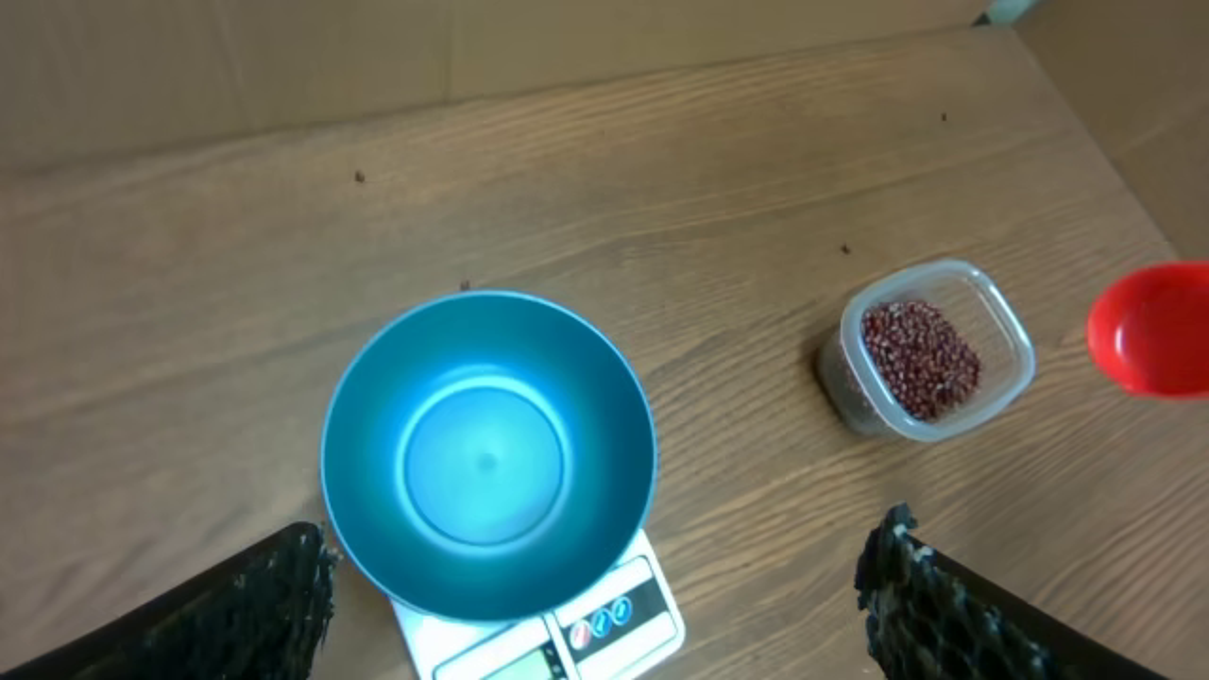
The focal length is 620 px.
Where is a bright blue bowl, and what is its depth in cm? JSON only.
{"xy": [488, 456], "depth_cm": 36.5}
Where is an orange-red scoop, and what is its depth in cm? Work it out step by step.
Position in the image: (1147, 322)
Endpoints: (1147, 269), (1147, 393)
Size in the image = 393 − 269 = 124 px
True size ≈ 5.9 cm
Depth = focal length × true size / size in the image = 620 × 5.9 / 124 = 29.5 cm
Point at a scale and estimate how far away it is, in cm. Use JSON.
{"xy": [611, 633], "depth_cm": 36.9}
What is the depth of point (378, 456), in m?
0.335
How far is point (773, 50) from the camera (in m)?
0.618
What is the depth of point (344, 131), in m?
0.458
